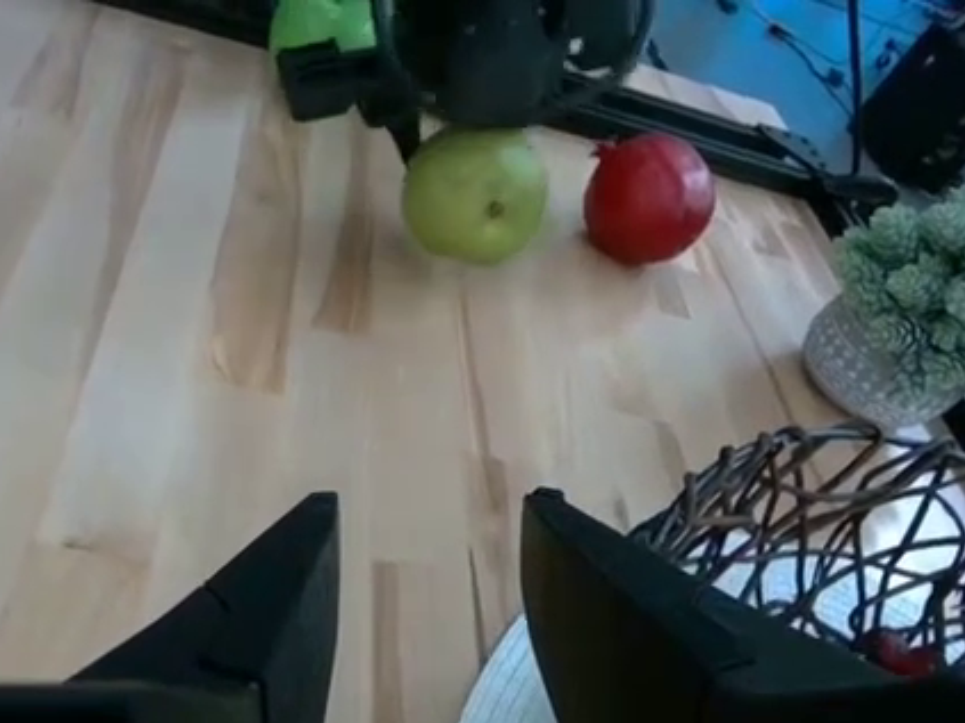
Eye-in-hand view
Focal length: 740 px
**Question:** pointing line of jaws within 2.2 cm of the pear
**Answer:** No

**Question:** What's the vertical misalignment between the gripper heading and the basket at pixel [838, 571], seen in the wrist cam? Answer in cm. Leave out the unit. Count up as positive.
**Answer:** -12.3

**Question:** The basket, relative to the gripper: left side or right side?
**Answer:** right

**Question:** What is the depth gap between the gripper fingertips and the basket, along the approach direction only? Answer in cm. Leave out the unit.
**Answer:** 17.4

